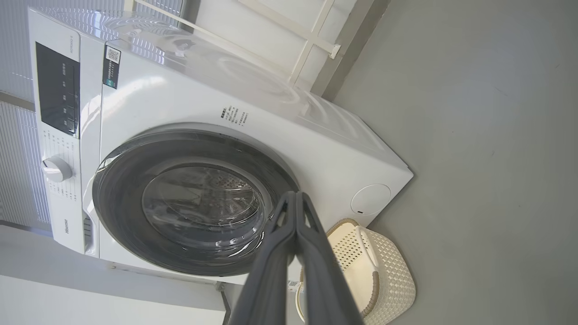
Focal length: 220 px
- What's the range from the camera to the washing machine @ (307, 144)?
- 46.4 cm
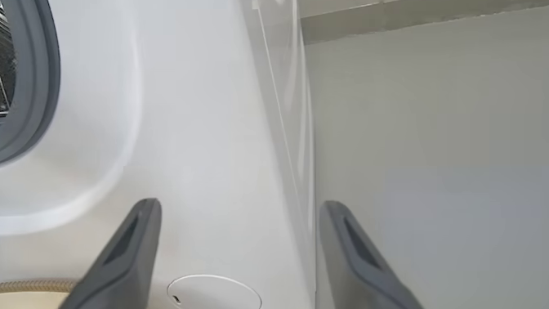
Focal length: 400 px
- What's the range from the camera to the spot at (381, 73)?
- 88.9 cm
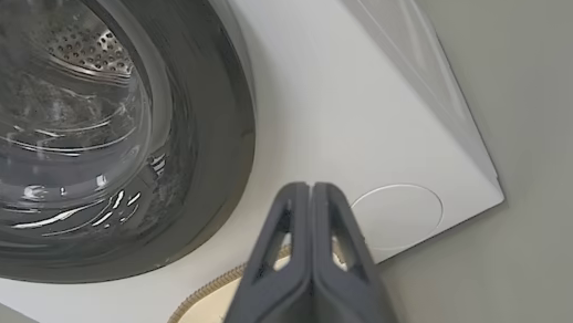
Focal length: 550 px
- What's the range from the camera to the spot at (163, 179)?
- 51.8 cm
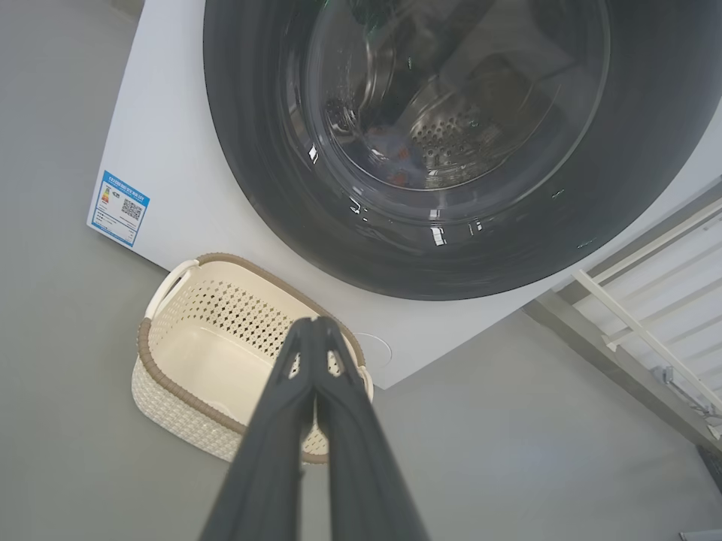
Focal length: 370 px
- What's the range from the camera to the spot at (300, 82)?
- 39.0 cm
